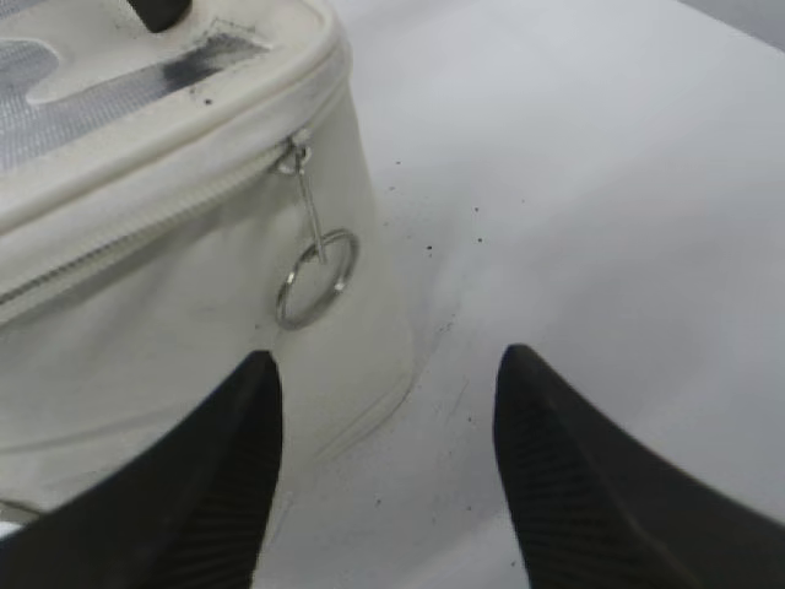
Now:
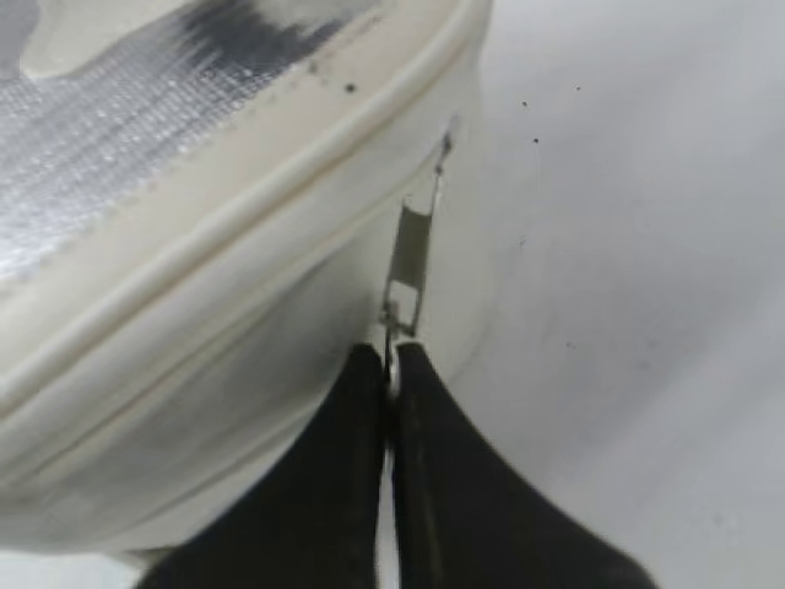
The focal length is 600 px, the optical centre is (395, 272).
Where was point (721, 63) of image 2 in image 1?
[638, 204]
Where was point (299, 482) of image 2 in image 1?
on the gripper
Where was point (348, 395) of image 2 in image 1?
on the gripper
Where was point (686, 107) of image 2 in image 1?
[600, 237]
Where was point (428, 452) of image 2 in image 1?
on the gripper
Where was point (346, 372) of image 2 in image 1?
on the gripper
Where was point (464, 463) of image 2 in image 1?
on the gripper
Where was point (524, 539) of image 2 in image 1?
on the gripper
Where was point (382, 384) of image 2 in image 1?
on the gripper
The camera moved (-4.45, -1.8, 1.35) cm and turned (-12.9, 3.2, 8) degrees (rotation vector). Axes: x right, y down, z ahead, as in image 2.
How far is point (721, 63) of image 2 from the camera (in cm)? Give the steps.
Match in image 1: (638, 204)
Lens distortion: small
With the camera's turn undone = (638, 204) rotated by (12.9, -3.2, -8) degrees = (591, 31)
Disparity in x = 591 − 721 = -130 px
Pixels from centre = 591 − 395 = 196 px
Depth = (focal length × move right − pixels from centre × move ahead) / disparity = (600 × (-4.45) − 196 × 1.35) / (-130) = (-2670 − 264.6) / (-130) = -2934.6 / (-130) = 22.6 cm
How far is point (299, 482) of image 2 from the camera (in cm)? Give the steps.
Match in image 1: it moves with the camera, so can't triangulate
Depth ≈ 7.4 cm
